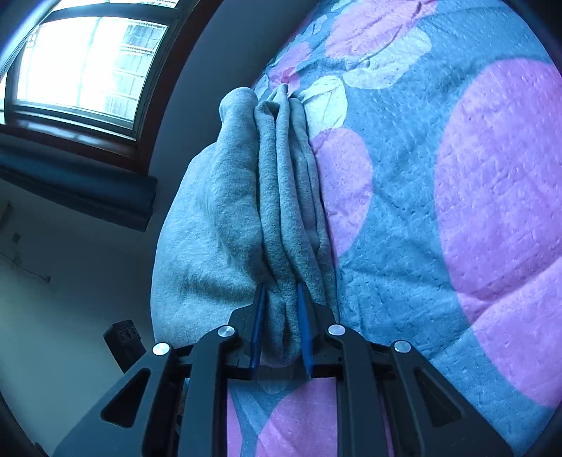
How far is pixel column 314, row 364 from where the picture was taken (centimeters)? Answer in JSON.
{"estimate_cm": 6.5}
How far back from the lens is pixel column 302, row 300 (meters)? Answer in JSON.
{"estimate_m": 0.100}
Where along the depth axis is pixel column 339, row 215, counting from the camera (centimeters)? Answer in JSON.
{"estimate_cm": 11.9}
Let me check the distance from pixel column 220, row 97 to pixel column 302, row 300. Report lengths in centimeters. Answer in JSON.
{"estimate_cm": 69.1}
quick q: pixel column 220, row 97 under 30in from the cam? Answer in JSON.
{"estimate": true}
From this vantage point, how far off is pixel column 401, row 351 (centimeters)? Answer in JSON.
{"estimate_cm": 6.1}
